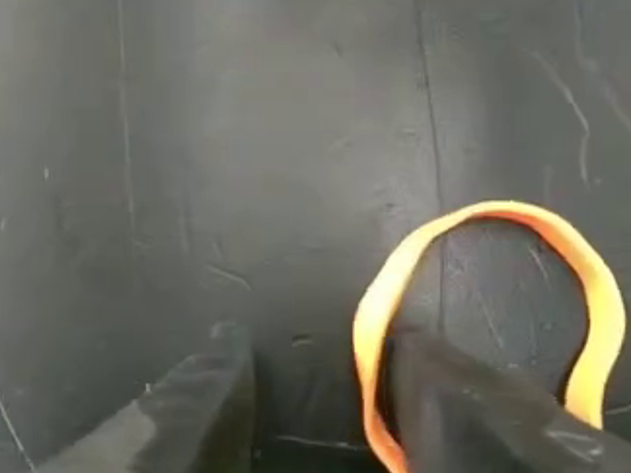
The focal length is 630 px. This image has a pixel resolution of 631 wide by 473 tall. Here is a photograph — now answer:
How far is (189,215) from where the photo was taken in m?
0.12

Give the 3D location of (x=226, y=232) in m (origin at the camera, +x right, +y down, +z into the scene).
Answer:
(-0.017, -0.001, 0.119)

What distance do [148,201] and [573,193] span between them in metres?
0.08

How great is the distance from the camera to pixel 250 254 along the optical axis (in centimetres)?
11.9

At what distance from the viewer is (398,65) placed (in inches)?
4.91

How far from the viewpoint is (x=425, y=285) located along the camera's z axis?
0.384 ft

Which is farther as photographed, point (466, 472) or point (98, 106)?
point (98, 106)

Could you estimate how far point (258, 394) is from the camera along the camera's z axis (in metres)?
0.11

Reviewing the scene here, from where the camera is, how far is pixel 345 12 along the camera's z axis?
4.99 inches

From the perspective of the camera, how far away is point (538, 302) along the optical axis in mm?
116

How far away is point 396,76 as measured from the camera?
0.408 feet

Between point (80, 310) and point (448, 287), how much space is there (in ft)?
0.23

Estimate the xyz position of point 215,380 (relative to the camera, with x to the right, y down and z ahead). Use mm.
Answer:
(-13, 19, 80)

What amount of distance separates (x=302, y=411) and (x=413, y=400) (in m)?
0.03

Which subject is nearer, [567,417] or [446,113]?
[567,417]

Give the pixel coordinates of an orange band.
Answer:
[491,314]

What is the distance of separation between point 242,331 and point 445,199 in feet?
0.15
